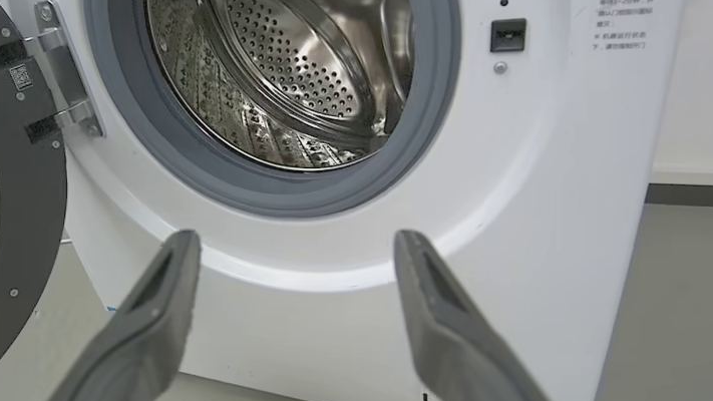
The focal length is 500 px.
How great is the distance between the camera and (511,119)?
39.4 cm

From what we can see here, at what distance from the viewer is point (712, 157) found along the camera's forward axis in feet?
3.077

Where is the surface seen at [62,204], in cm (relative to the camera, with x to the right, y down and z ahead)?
(-30.3, 0.3, 47.8)

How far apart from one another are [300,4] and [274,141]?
217 mm

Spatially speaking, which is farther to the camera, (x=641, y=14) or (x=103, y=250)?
(x=103, y=250)

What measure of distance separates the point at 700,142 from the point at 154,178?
2.977 ft

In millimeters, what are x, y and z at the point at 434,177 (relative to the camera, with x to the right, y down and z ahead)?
(64, -19, 439)

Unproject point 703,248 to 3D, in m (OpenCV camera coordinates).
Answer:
(0.565, 0.079, 0.884)

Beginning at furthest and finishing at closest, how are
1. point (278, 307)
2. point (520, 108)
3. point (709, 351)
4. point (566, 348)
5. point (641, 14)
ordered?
point (709, 351), point (278, 307), point (566, 348), point (520, 108), point (641, 14)

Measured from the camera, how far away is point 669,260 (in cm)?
86.6

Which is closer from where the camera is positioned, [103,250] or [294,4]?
[103,250]

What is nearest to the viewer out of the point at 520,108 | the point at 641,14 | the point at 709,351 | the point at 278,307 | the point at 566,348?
the point at 641,14

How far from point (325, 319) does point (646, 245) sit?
2.068ft

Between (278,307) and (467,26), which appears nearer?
(467,26)

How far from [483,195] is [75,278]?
0.902m

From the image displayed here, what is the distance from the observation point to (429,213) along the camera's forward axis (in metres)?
0.457

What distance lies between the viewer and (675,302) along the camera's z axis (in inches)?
31.06

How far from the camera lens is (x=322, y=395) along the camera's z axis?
2.036 ft

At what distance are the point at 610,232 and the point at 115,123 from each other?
469 mm

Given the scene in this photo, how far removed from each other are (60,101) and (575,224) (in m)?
0.483

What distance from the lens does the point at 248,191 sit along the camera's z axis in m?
0.508

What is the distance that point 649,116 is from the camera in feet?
1.160

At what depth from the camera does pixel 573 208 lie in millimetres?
401
